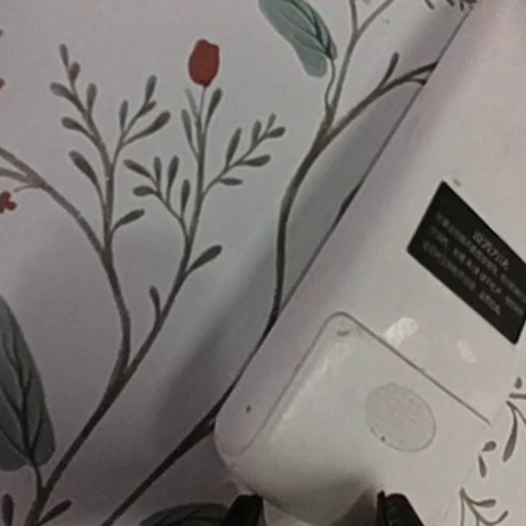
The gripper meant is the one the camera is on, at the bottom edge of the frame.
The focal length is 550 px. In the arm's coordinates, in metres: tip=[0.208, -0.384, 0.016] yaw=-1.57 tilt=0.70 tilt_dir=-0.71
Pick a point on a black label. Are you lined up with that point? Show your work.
Black label: pixel (472, 263)
Going straight down, the gripper lands at: (321, 521)
Offset right in the image ≈ 0.032 m
Offset up in the image ≈ 0.049 m
Image right, in the arm's axes = (cos(yaw), sin(yaw)) = (cos(-1.57), sin(-1.57)) = (0.001, -1.000)
Image up, in the arm's axes = (-sin(yaw), cos(yaw)) = (1.000, 0.001)
Move = offset right · image right + offset up · image up = 0.032 · (0.001, -1.000) + 0.049 · (1.000, 0.001) = (0.049, -0.032) m
New position = tip + move = (0.208, -0.384) + (0.049, -0.032) = (0.257, -0.416) m
Length of the move = √(0.049² + (-0.032)²) = 0.059 m
Lined up (within 0.02 m)? 0.059 ≥ 0.02, so no
